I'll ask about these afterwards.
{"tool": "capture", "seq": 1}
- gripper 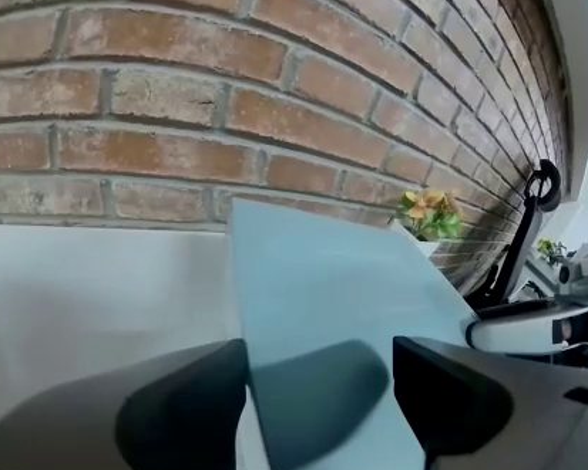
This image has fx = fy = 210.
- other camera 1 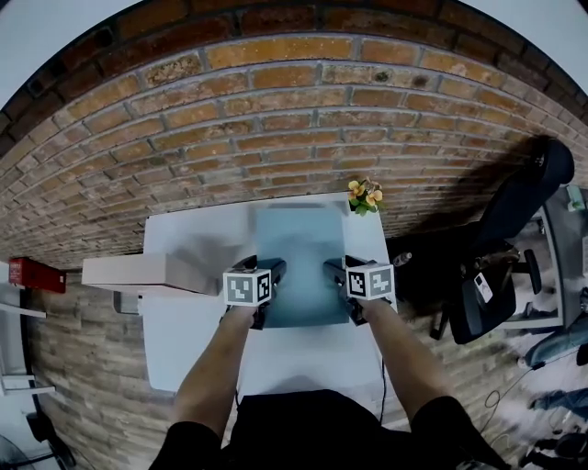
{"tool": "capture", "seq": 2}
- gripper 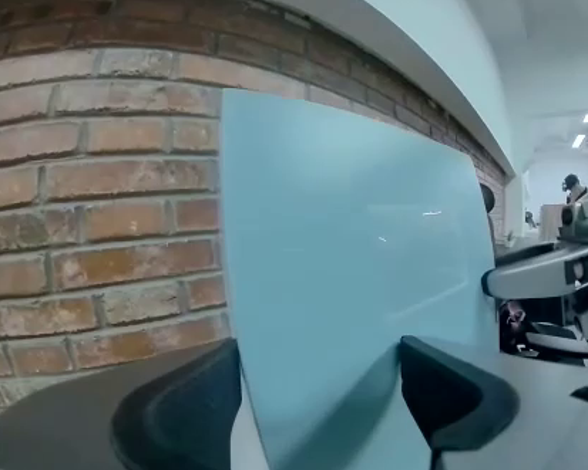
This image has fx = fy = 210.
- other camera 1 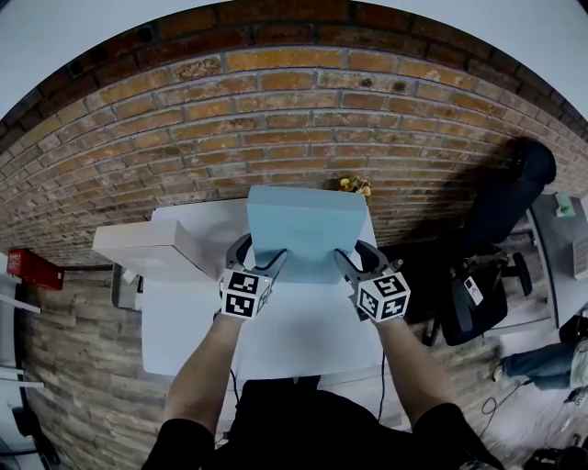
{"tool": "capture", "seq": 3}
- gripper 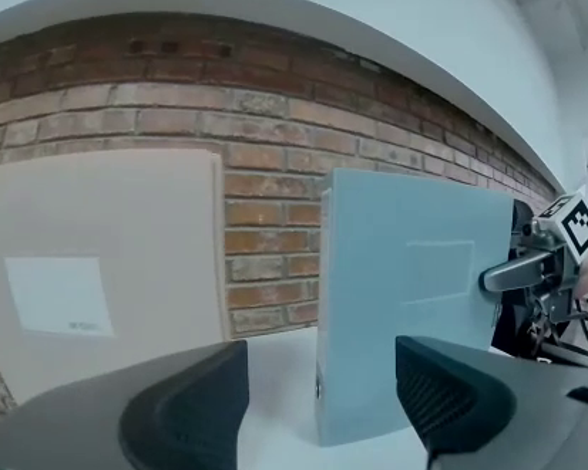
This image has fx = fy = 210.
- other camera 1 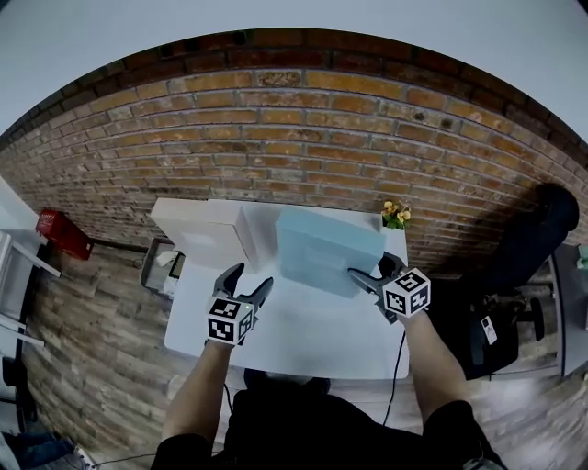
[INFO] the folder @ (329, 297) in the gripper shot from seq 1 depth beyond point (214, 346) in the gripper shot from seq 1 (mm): 29
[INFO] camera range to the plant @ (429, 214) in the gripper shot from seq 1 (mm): 283
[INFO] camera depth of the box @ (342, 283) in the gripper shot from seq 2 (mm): 87
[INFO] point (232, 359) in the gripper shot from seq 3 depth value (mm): 74
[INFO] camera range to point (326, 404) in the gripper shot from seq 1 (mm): 71
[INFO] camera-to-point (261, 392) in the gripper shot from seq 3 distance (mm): 299
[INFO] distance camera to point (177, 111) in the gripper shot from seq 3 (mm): 369
